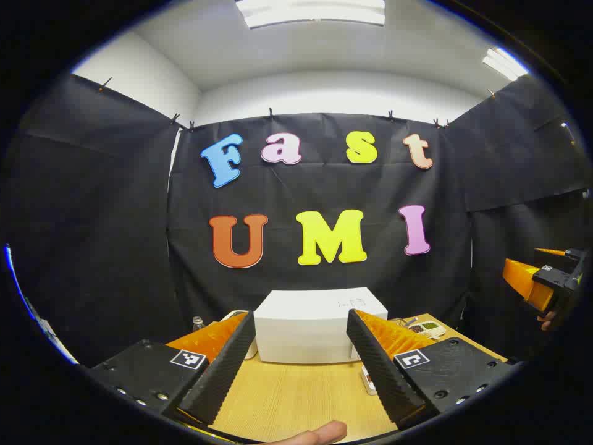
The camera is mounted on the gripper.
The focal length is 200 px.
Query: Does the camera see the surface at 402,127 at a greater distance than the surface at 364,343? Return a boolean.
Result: True
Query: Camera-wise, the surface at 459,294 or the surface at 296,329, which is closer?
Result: The surface at 296,329
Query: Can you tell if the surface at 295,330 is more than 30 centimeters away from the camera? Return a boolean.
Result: True
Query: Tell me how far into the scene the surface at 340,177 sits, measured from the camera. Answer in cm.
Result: About 96.9 centimeters
